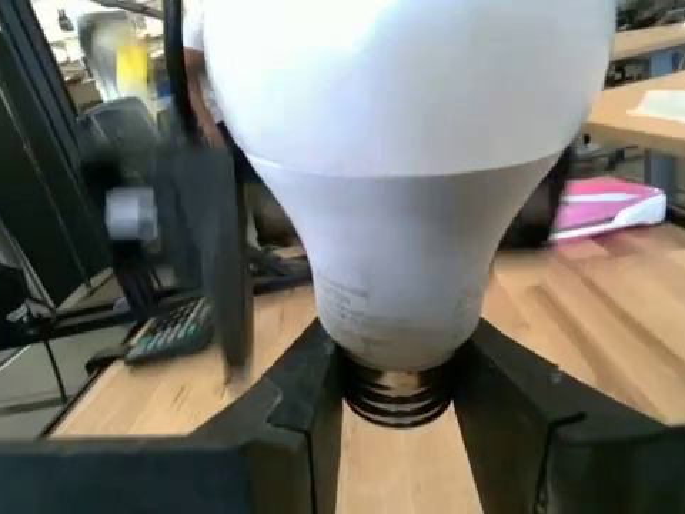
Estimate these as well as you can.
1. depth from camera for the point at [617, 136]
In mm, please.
Approx. 792 millimeters
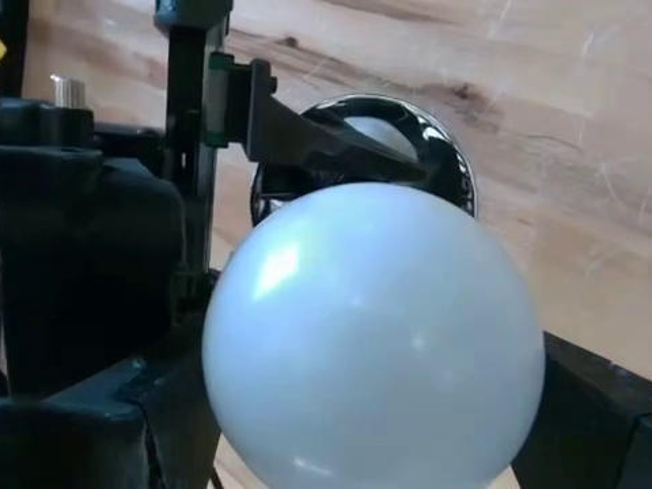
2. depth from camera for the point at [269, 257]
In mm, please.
Approx. 75 millimeters
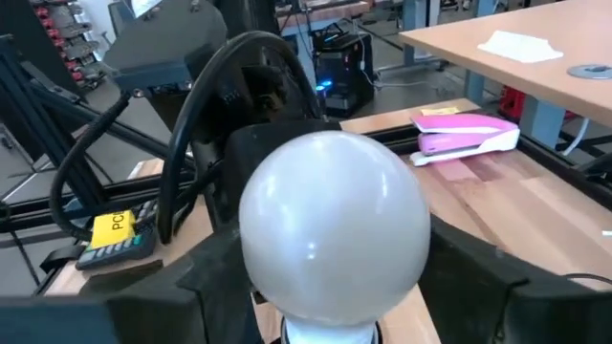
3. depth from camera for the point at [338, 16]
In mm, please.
Approx. 1864 millimeters
